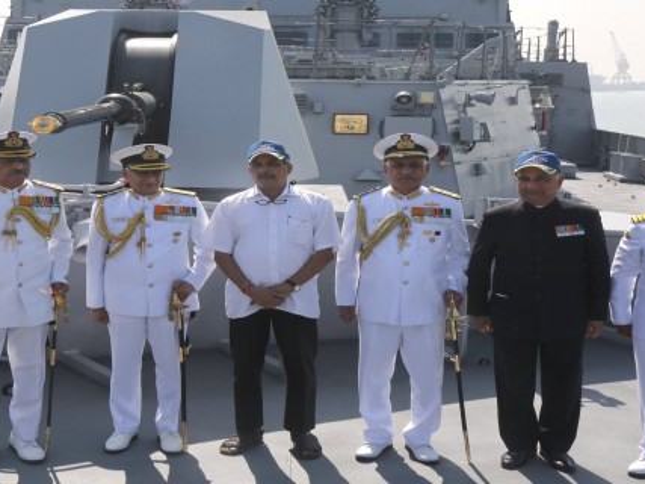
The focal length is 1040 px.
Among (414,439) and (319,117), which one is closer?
(414,439)

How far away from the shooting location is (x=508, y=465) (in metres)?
4.15

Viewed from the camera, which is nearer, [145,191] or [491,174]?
[145,191]

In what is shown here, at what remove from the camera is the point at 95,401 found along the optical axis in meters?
5.04

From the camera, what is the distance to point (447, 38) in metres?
14.2

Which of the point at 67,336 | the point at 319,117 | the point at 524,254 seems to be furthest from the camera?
the point at 319,117

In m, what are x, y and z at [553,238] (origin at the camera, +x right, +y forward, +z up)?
(0.88, 3.98, 0.01)

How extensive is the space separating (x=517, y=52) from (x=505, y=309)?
818 centimetres

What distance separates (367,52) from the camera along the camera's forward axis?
12400 millimetres

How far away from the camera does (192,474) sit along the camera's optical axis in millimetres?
4088

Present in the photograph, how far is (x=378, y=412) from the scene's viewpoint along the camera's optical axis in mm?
4313

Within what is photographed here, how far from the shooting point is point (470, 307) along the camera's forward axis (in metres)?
4.16

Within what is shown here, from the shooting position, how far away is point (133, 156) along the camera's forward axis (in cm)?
437

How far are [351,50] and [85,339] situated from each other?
761cm

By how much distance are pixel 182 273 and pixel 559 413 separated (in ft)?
5.41

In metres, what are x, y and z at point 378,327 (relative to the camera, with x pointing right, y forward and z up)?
(0.23, 4.31, -0.35)

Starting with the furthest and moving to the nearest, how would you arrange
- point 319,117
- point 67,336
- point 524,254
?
point 319,117 → point 67,336 → point 524,254

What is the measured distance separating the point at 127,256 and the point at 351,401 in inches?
56.4

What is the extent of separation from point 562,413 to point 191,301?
159 cm

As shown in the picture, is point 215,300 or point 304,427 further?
point 215,300

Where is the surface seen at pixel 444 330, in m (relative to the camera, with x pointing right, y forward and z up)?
(0.52, 4.38, -0.37)

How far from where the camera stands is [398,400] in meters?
5.15

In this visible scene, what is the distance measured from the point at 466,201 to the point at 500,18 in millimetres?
6867
